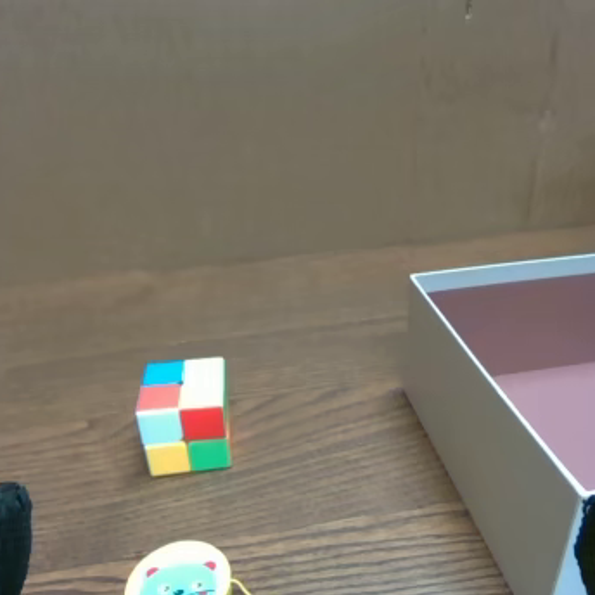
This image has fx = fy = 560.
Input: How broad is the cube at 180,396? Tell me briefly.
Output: Best guess: 5.0 centimeters.
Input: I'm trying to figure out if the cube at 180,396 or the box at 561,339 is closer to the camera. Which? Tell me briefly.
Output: That's the cube.
